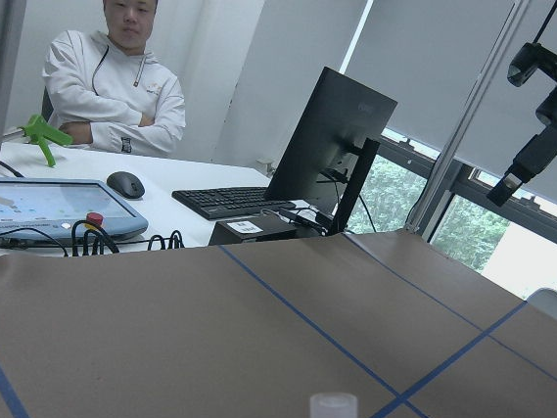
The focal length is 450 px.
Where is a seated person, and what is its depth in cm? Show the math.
Position in the image: (112, 88)
Endpoints: (51, 101), (168, 69)
Size in pixels = √((168 - 51)² + (101 - 69)²) = 121 px
Physical size ≈ 45.1 cm
Depth = focal length · physical size / size in pixels = 450 · 45.1 / 121 = 167.7 cm
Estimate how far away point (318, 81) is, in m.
0.98
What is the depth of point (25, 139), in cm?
112.3
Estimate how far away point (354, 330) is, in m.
0.72
